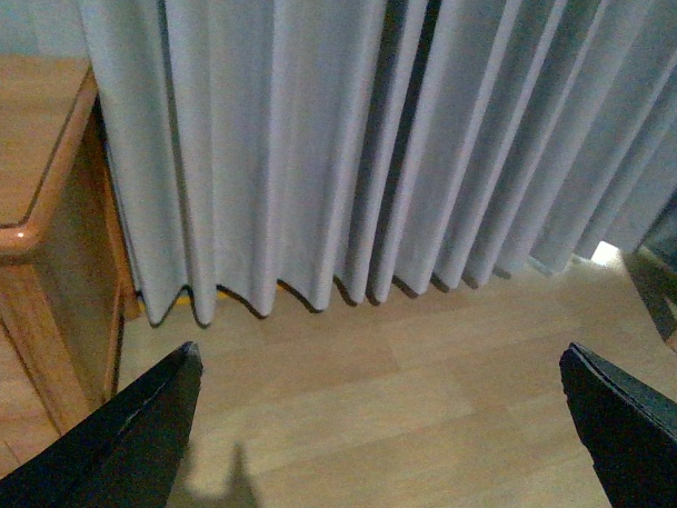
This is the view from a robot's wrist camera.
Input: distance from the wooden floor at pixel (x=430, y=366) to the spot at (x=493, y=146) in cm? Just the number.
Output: 45.5
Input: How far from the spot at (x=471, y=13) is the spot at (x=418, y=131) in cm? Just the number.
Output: 19.5
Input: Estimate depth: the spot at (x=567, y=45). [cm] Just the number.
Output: 76.8
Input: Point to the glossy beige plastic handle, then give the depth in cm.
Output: Can't see any glossy beige plastic handle.
